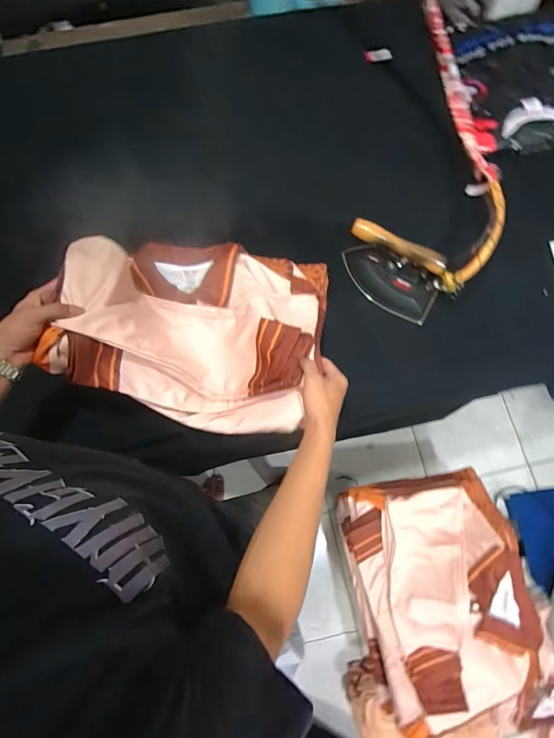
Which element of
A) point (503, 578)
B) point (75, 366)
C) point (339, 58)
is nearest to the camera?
point (75, 366)

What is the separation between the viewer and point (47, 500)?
10.56 inches

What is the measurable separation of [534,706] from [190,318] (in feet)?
4.848

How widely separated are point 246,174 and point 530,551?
156.9 centimetres

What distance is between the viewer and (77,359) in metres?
0.553

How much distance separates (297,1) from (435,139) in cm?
51.0

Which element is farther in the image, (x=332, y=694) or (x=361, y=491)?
(x=332, y=694)

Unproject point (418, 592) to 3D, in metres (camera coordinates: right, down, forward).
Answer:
(0.321, 0.505, 0.870)

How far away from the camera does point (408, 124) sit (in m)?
1.026

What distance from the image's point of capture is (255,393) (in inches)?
24.62

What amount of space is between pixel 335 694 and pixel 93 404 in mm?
1248

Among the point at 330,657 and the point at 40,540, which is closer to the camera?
the point at 40,540

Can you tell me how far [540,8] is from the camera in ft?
2.819

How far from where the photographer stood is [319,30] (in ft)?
3.302

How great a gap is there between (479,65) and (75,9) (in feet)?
3.600

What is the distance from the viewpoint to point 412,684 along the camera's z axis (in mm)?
829

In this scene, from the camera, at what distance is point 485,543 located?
2.885 ft

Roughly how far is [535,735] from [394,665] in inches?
28.20

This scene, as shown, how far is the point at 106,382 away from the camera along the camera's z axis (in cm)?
58.3

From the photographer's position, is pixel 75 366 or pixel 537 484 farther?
pixel 537 484

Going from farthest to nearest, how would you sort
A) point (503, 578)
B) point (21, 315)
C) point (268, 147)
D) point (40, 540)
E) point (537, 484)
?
point (537, 484)
point (268, 147)
point (503, 578)
point (21, 315)
point (40, 540)

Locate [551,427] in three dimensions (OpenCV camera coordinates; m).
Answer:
(1.052, 0.223, 1.473)

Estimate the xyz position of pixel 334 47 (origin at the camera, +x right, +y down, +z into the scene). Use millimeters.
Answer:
(154, -862, 1032)
